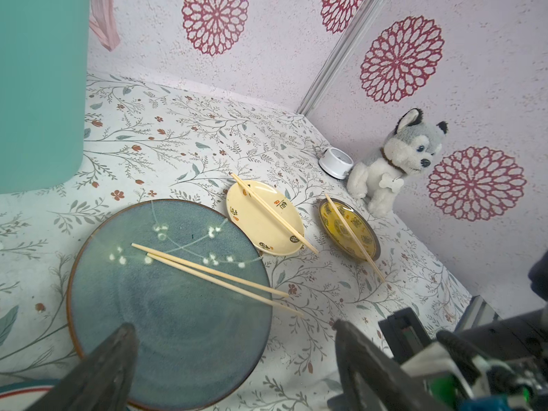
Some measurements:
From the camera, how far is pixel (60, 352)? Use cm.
16.7 cm
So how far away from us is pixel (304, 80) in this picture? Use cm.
83.1 cm
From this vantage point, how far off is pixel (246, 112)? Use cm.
63.2 cm
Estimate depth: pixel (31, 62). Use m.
0.152 m
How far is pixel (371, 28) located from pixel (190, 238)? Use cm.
87.1 cm
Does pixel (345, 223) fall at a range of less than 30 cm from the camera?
No
